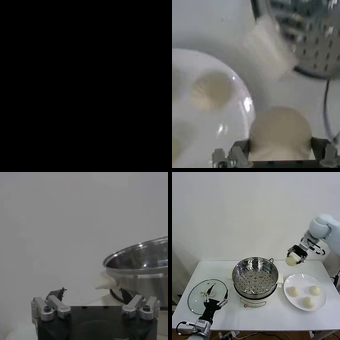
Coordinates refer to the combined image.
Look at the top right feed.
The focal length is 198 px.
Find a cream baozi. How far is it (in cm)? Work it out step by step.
Pixel: (280, 133)
Endpoints: (250, 133), (311, 133)
Apparent size = 311 - 250 = 61 px
Real size ≈ 7.2 cm
Distance from the camera = focal length * real size / apparent size = 198 * 7.2 / 61 = 23.4 cm
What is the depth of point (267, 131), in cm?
23.0
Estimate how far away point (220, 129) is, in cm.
45.3
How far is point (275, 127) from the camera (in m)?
0.230
